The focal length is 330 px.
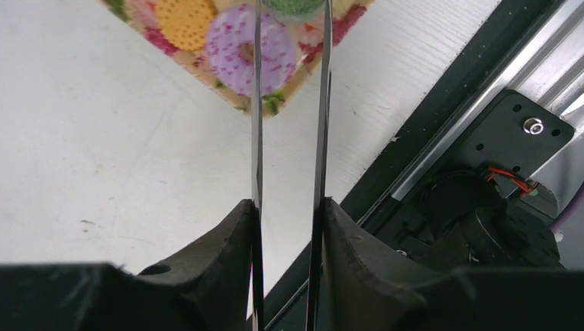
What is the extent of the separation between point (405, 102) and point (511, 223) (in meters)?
0.12

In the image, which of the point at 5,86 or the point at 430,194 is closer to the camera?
the point at 430,194

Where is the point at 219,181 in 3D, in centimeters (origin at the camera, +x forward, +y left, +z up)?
(33.7, 7.4, -1.6)

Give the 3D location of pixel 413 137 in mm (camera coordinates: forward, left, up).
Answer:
(294, -108, 25)

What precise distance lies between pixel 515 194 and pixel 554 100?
8.9 centimetres

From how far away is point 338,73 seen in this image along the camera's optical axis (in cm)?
26.8

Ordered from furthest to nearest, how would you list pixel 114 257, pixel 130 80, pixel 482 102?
pixel 114 257
pixel 130 80
pixel 482 102

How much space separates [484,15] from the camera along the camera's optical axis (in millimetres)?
235

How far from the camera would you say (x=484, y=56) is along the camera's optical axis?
258mm

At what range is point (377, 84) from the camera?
26.8cm

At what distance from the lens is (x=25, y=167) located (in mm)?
364

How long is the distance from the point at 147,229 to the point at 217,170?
0.13m

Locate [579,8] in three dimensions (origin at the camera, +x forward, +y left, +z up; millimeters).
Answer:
(229, -200, 110)

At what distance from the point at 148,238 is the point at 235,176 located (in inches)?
5.90

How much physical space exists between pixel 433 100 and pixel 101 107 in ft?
1.00

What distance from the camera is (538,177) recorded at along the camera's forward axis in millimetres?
294

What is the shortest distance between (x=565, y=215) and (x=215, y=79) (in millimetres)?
338

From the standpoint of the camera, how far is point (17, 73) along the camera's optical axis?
0.31 meters

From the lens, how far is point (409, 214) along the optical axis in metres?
0.32

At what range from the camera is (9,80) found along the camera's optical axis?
313mm

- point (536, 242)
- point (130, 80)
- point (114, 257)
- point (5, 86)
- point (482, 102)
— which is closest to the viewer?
point (536, 242)

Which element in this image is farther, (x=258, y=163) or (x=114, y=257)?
(x=114, y=257)

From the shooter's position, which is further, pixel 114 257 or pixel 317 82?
pixel 114 257
